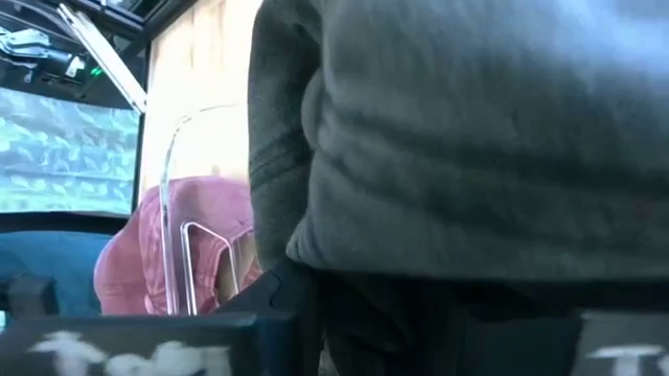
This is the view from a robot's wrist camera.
1. What is the true 3D distance from pixel <139, 99> to pixel <420, 132>?
about 51.2 cm
2. What's the distance to pixel <613, 215> from the camera position?
about 6.6 cm
3. Between pixel <613, 215> and pixel <575, 287>, how far is it?
about 1.7 cm
